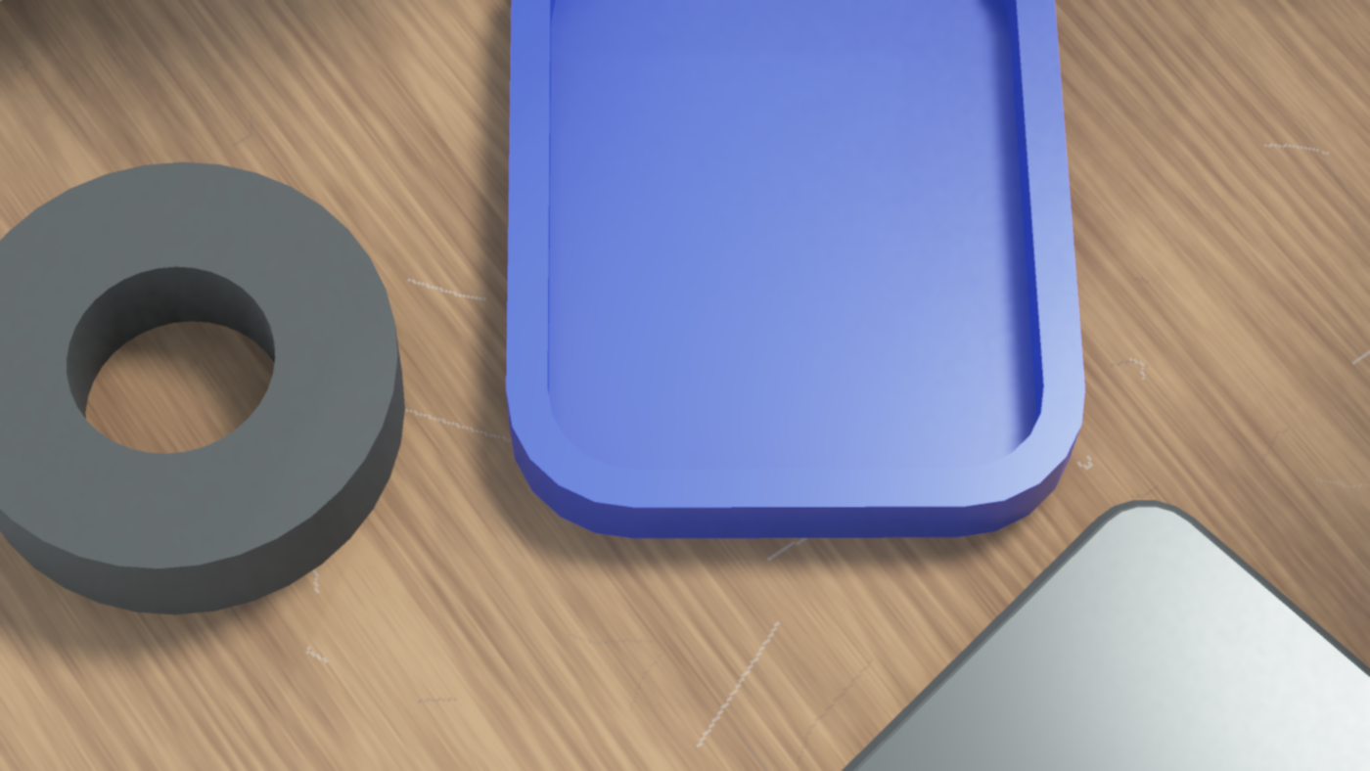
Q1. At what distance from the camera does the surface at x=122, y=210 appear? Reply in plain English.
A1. The distance between the lens and the surface at x=122, y=210 is 18.7 inches.

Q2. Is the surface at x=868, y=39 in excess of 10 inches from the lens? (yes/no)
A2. Yes

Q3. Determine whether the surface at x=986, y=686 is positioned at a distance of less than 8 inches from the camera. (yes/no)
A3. No

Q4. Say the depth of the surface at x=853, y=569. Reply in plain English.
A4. Measured from the camera, the surface at x=853, y=569 is 18.6 inches away.

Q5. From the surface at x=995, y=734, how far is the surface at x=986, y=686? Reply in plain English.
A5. The segment joining the surface at x=995, y=734 and the surface at x=986, y=686 has a length of 0.3 inches.

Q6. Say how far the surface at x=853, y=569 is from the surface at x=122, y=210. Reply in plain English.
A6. The distance from the surface at x=853, y=569 to the surface at x=122, y=210 is 5.0 inches.

